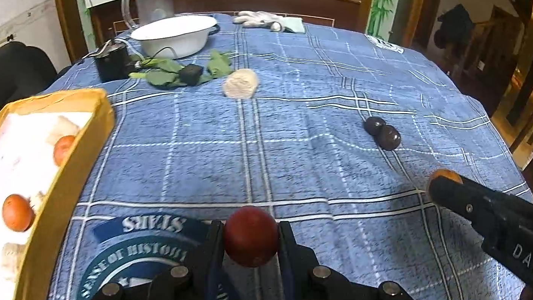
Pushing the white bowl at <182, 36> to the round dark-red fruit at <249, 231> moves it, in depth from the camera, closer
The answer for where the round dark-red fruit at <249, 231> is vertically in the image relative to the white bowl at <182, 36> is down.
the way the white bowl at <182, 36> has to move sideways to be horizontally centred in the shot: right.
